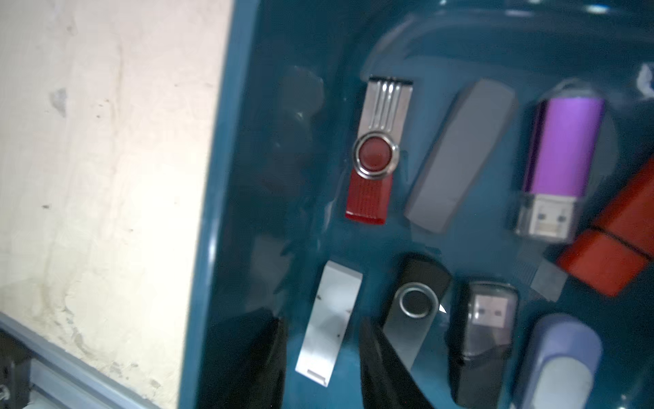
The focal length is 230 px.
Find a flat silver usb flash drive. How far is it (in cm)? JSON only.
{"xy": [330, 321], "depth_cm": 10.9}
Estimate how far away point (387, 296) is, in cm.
11.0
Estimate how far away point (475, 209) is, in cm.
9.8
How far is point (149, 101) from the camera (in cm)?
13.3
